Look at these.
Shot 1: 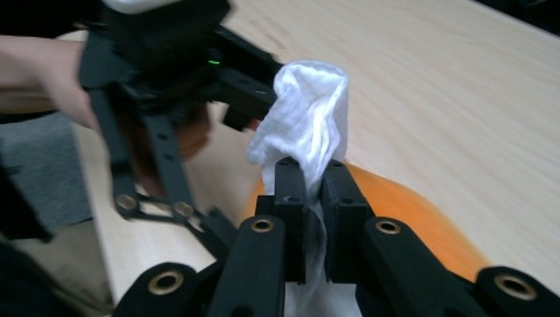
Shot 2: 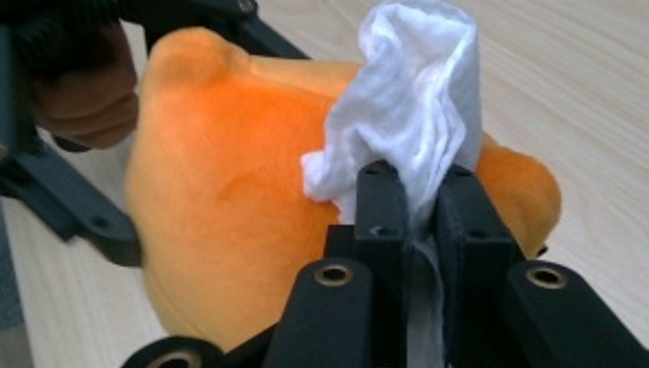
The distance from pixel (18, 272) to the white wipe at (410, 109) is 25.2 cm.
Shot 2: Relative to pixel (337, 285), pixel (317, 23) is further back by 30.3 cm.
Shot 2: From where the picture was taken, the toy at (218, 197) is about 10.4 cm away.
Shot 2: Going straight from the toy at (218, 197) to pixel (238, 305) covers 2.3 cm.
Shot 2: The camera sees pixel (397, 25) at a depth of 11.0 cm.
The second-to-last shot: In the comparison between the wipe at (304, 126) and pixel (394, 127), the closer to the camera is the wipe at (304, 126).
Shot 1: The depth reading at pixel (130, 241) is 22.0 cm.
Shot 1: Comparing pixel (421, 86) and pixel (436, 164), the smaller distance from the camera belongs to pixel (436, 164).
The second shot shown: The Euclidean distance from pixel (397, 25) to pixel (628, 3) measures 29.4 cm.
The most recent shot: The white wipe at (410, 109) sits 10.1 cm from the camera.
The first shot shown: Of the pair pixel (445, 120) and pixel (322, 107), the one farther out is pixel (445, 120).
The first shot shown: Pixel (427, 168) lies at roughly 26.1 cm from the camera.
